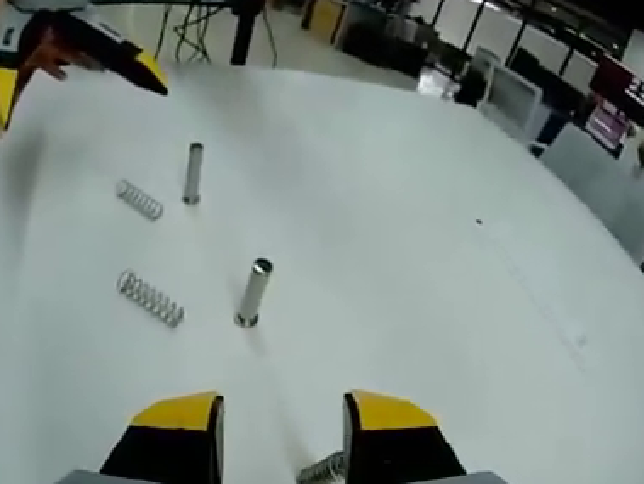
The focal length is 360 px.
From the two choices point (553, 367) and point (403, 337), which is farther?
point (553, 367)

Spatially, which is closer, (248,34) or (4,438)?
(4,438)

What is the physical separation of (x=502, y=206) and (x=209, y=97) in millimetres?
495

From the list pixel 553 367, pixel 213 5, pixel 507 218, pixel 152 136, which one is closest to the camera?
pixel 553 367

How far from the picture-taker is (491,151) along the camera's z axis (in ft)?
2.506

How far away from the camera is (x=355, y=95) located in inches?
27.83

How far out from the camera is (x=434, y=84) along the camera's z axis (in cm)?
482.3

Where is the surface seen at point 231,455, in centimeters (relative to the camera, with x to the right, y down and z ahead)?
(-4.6, 12.0, 17.1)

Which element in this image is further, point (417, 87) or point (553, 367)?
point (417, 87)

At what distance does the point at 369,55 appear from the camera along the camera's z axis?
4658 mm

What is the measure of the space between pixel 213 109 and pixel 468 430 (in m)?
0.481

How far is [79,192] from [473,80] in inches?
200.69

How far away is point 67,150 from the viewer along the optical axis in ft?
1.005

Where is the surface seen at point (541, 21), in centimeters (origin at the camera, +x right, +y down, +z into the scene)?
(352.2, -330.6, 400.7)

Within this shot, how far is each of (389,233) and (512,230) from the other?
252 mm

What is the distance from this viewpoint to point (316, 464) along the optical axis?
0.169m

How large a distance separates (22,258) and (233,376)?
0.183 metres

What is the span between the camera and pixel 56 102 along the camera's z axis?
0.368m

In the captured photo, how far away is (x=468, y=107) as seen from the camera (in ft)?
3.472

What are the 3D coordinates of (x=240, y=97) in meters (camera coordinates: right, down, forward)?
(-0.122, -0.226, 0.520)

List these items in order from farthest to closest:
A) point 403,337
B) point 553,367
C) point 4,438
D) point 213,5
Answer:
point 213,5 → point 553,367 → point 403,337 → point 4,438

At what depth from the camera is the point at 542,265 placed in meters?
0.456

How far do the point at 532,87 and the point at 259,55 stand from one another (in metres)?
2.640
